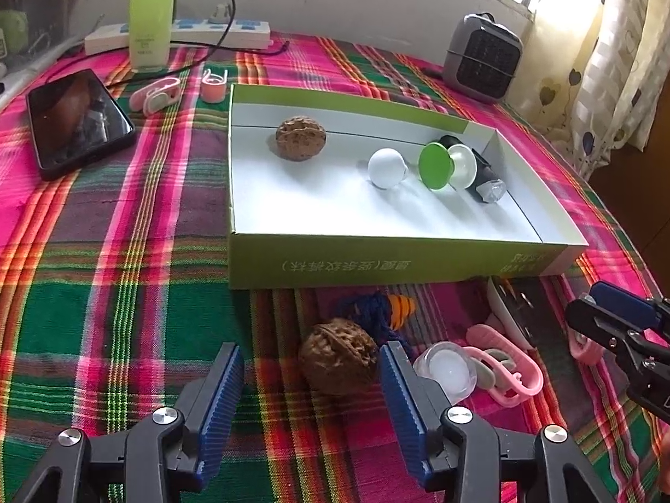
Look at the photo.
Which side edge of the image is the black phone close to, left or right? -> left
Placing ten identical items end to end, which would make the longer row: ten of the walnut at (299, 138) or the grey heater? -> the grey heater
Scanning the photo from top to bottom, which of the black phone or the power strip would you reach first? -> the power strip
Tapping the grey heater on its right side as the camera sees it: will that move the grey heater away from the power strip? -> no
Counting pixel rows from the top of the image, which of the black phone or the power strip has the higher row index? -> the black phone
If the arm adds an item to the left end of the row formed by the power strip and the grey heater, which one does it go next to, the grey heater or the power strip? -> the power strip
